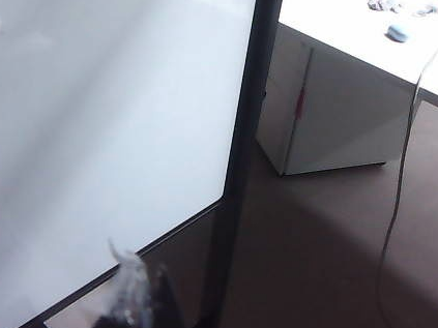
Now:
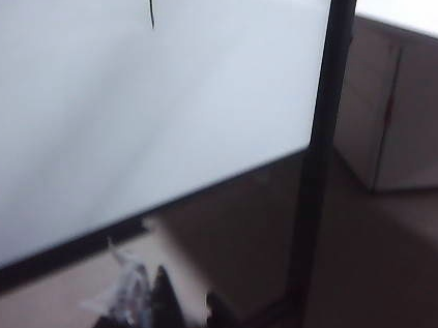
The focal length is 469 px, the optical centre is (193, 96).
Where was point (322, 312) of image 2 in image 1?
[236, 306]
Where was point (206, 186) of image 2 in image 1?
[114, 266]
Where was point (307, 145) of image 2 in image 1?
[220, 196]
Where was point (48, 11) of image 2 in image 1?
out of view
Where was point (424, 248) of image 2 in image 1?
[328, 231]
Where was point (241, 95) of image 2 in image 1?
[151, 175]
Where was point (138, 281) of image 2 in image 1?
on the gripper
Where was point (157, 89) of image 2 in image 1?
[54, 197]
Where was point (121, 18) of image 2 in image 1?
[3, 141]
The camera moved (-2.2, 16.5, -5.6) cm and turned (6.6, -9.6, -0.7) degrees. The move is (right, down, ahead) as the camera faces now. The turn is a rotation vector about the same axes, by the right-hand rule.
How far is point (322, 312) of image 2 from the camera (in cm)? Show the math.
Same point in image 1: (236, 306)
Lens distortion: small
Without the rotation = (236, 306) rotated by (-6.6, 9.6, 0.7) degrees = (320, 384)
Parallax in y = 384 − 312 = 72 px
Pixels from centre = 384 − 96 = 288 px
Depth = (focal length × move down − pixels from centre × move ahead) / parallax = (469 × 16.5 − 288 × (-5.6)) / 72 = (7738.5 − (-1612.8)) / 72 = 9351.3 / 72 = 129.9 cm
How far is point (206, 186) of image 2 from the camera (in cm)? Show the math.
Same point in image 1: (114, 266)
Lens distortion: small
Without the rotation = (114, 266) rotated by (-6.6, 9.6, 0.7) degrees = (189, 327)
Parallax in y = 327 − 186 = 141 px
Pixels from centre = 327 − 96 = 231 px
Depth = (focal length × move down − pixels from centre × move ahead) / parallax = (469 × 16.5 − 231 × (-5.6)) / 141 = (7738.5 − (-1293.6)) / 141 = 9032.1 / 141 = 64.1 cm
